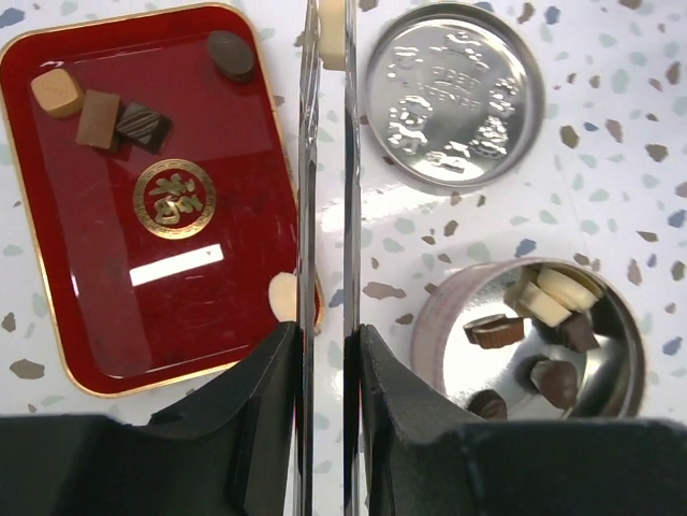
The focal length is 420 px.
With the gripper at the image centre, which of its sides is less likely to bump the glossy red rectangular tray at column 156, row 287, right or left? right
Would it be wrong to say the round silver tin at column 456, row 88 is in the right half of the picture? no
